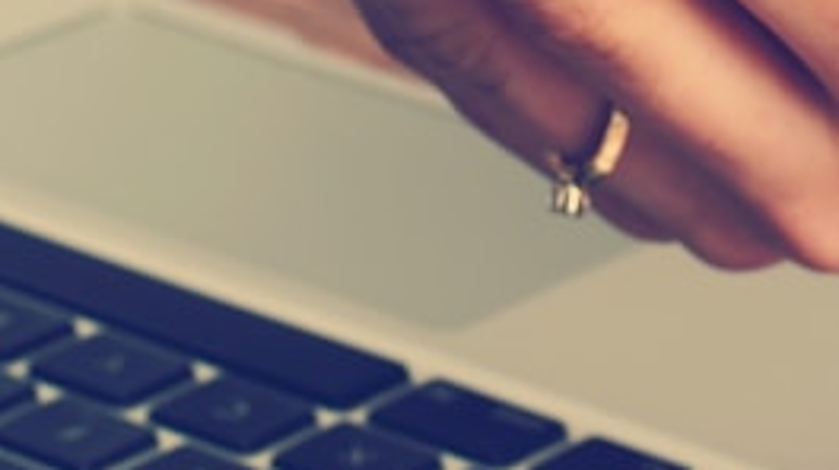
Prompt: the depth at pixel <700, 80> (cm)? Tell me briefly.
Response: 53.0 cm.

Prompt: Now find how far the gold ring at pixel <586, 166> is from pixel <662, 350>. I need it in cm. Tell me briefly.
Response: Around 2.3 cm.

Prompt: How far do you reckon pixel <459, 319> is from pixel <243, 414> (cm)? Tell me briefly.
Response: approx 4.1 cm

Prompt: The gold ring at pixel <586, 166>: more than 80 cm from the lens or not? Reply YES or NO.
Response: NO.

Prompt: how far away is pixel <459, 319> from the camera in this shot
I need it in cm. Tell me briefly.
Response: Approximately 56.5 cm.

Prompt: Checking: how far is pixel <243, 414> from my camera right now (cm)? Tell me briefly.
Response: 53.3 cm or so.

